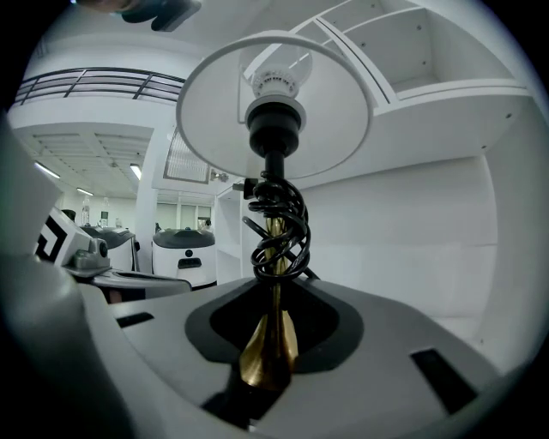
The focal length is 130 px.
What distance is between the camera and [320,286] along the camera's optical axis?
0.275ft

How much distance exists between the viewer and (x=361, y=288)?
335 mm

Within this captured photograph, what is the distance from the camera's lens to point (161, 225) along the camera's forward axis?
3.868 metres

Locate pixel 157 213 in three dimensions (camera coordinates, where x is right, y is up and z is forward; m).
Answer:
(-4.447, 0.118, 3.852)

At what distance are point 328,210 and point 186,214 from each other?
548.9cm

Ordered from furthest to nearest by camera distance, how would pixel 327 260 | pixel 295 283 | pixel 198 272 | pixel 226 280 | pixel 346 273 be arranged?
pixel 198 272, pixel 226 280, pixel 327 260, pixel 346 273, pixel 295 283

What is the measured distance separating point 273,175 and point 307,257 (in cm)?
7.1

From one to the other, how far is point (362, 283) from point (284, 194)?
0.418 m

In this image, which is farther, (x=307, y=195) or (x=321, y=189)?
(x=307, y=195)

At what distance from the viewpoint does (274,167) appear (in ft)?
0.344

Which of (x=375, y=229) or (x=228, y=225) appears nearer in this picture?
(x=375, y=229)

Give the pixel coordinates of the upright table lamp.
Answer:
(272,129)

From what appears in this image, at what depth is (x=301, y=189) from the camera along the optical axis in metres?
0.533

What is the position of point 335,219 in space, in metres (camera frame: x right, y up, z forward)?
(0.204, -0.010, 0.421)

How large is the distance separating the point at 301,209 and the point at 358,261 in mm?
377

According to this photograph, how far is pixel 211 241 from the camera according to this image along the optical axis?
3.186 ft

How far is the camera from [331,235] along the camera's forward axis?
0.430 m

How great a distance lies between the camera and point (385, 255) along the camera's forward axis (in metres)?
0.297
